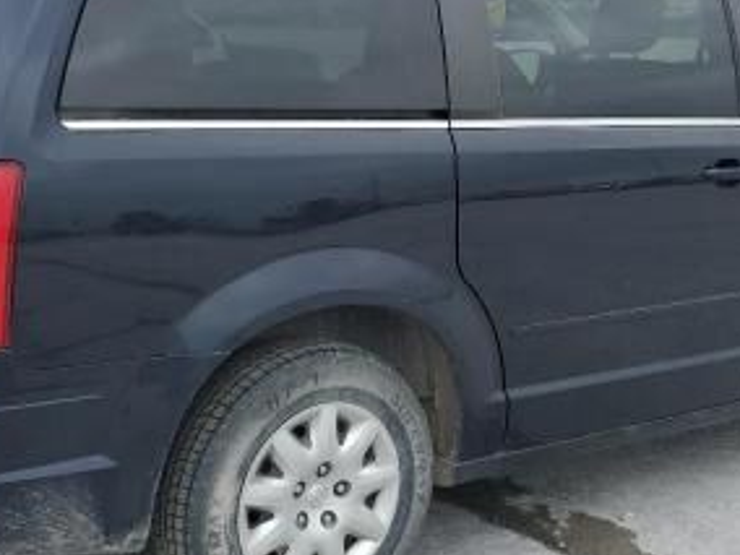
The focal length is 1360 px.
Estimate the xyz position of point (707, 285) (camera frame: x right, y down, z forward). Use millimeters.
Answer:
(985, 23, 3966)

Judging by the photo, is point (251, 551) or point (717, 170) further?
point (717, 170)

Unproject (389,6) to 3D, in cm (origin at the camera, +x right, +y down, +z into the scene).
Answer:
(5, -66, 332)

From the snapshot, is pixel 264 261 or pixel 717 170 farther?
pixel 717 170

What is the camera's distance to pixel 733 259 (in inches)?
158

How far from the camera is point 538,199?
3.51 m

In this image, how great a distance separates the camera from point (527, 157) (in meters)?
3.49

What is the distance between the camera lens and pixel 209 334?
297 cm

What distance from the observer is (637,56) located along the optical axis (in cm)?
384

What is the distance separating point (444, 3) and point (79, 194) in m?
1.12

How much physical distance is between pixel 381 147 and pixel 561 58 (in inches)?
27.7

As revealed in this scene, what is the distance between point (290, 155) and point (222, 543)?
899 millimetres

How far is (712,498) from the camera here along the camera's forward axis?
4257 millimetres

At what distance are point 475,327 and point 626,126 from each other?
2.49 ft

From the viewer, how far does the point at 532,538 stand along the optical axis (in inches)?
155

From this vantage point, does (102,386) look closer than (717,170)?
Yes

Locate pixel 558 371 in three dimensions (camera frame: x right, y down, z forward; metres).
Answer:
(0.51, 0.25, 3.68)

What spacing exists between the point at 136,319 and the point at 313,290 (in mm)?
418

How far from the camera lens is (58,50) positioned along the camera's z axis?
9.30ft

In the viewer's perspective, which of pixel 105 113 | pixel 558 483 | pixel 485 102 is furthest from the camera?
pixel 558 483

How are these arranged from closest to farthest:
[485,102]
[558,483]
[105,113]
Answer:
[105,113] → [485,102] → [558,483]

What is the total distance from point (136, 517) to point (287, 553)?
1.35 ft

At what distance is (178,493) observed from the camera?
3083 millimetres
